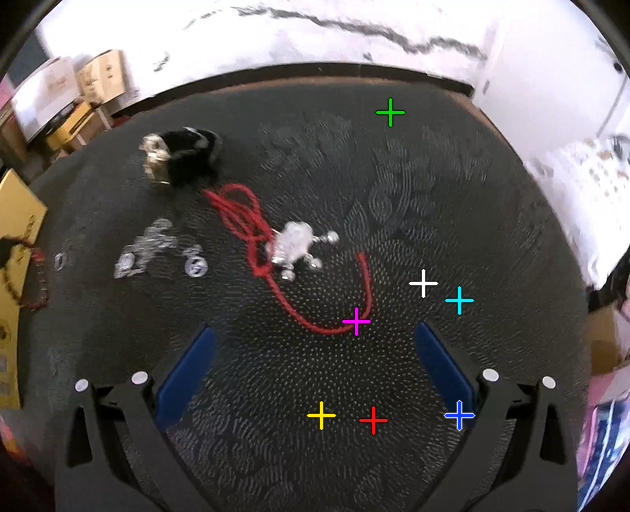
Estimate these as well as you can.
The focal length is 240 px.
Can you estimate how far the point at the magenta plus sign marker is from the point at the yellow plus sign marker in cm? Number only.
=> 5.5
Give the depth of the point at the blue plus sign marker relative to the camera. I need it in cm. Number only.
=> 5.9
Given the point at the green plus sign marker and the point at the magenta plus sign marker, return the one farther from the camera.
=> point at the green plus sign marker
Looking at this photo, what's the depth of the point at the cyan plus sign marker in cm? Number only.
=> 13.2
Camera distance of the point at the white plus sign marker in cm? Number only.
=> 13.8
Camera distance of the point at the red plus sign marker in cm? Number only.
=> 10.5
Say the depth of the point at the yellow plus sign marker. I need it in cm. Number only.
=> 10.7
